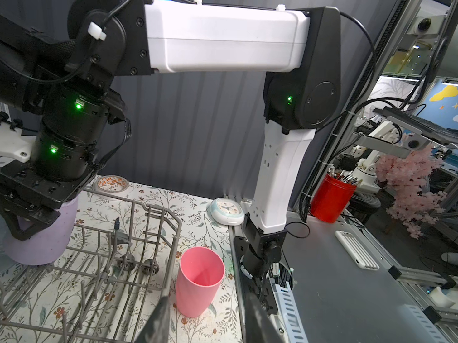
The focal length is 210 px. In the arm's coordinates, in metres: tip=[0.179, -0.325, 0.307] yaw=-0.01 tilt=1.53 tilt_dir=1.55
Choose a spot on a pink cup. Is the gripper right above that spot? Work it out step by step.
Pink cup: at (201, 271)
Spot straight below the gripper: below the picture
Gap right in the picture ≈ 0.042 m
Gap up in the picture ≈ 0.232 m
Picture right, in the arm's axes = (cos(yaw), sin(yaw)) = (cos(-0.01), sin(-0.01)) = (1.000, -0.010)
Picture up, in the arm's axes = (-sin(yaw), cos(yaw)) = (0.010, 1.000)
Move = gap right × picture right + gap up × picture up = 0.042 × (1.000, -0.010) + 0.232 × (0.010, 1.000) = (0.044, 0.232) m
Goal = tip + move = (0.179, -0.325) + (0.044, 0.232) = (0.223, -0.093) m
Length of the move = √(0.044² + 0.232²) = 0.236 m
Lined up (within 0.02 m)? 0.236 ≥ 0.02, so no
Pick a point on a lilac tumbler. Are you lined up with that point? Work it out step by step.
Lilac tumbler: at (41, 250)
Spot straight below the gripper: below the picture
Gap right in the picture ≈ -0.200 m
Gap up in the picture ≈ 0.162 m
Picture right, in the arm's axes = (cos(yaw), sin(yaw)) = (cos(-0.01), sin(-0.01)) = (1.000, -0.010)
Picture up, in the arm's axes = (-sin(yaw), cos(yaw)) = (0.010, 1.000)
Move = gap right × picture right + gap up × picture up = -0.200 × (1.000, -0.010) + 0.162 × (0.010, 1.000) = (-0.198, 0.164) m
Goal = tip + move = (0.179, -0.325) + (-0.198, 0.164) = (-0.019, -0.161) m
Length of the move = √((-0.198)² + 0.164²) = 0.257 m
Lined up (within 0.02 m)? 0.257 ≥ 0.02, so no
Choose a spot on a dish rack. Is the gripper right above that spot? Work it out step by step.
Dish rack: at (95, 327)
Spot straight below the gripper: below the picture
Gap right in the picture ≈ -0.123 m
Gap up in the picture ≈ 0.138 m
Picture right, in the arm's axes = (cos(yaw), sin(yaw)) = (cos(-0.01), sin(-0.01)) = (1.000, -0.010)
Picture up, in the arm's axes = (-sin(yaw), cos(yaw)) = (0.010, 1.000)
Move = gap right × picture right + gap up × picture up = -0.123 × (1.000, -0.010) + 0.138 × (0.010, 1.000) = (-0.122, 0.139) m
Goal = tip + move = (0.179, -0.325) + (-0.122, 0.139) = (0.057, -0.186) m
Length of the move = √((-0.122)² + 0.139²) = 0.185 m
Lined up (within 0.02 m)? 0.185 ≥ 0.02, so no
